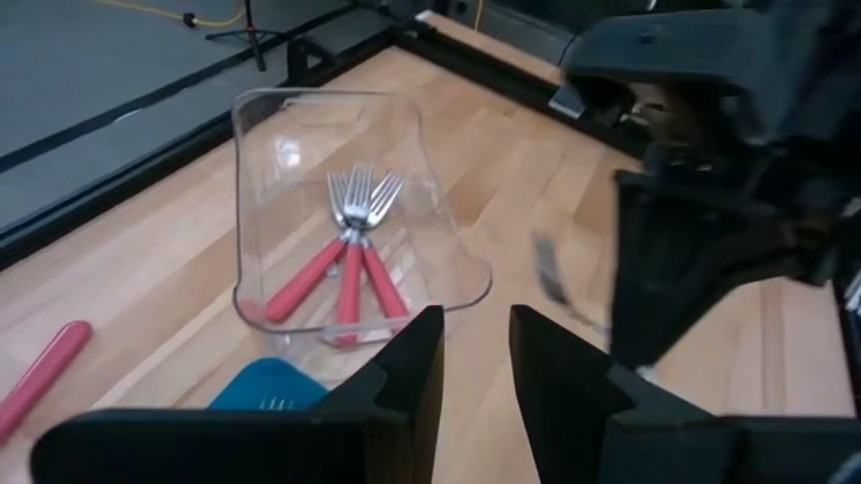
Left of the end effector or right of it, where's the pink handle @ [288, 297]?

left

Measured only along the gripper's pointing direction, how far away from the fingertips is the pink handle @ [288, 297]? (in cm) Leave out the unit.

24

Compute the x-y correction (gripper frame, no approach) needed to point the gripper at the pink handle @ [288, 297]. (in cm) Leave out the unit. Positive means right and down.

[-14, 11]

